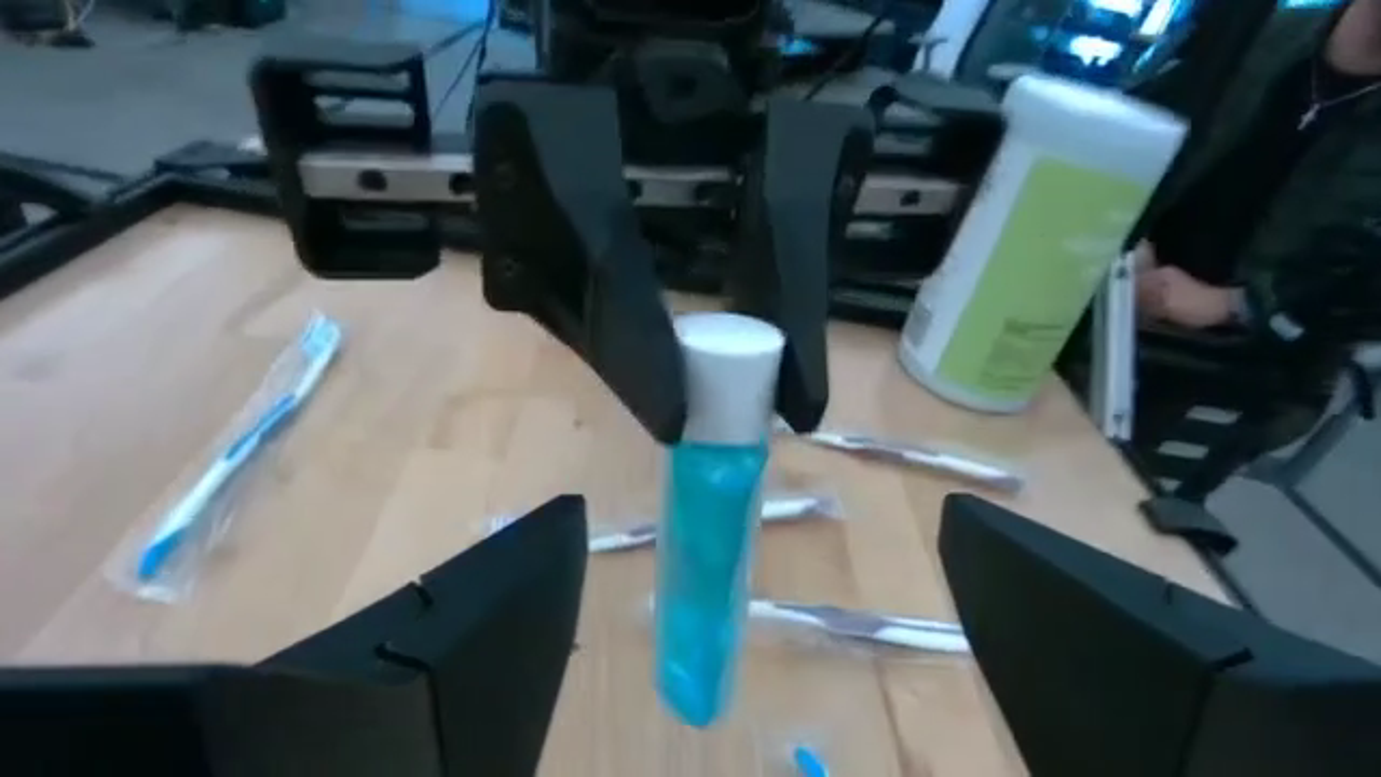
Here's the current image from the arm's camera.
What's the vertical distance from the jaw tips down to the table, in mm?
183 mm.

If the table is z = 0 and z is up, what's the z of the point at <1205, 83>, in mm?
228 mm.

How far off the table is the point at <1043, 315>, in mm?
82 mm.

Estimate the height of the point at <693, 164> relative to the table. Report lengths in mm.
202 mm.

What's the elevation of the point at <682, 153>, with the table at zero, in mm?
204 mm.

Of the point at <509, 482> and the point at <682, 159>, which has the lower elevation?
The point at <509, 482>.

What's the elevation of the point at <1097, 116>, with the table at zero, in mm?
205 mm.

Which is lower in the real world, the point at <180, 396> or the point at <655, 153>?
The point at <180, 396>.

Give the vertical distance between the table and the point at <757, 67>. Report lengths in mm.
226 mm.

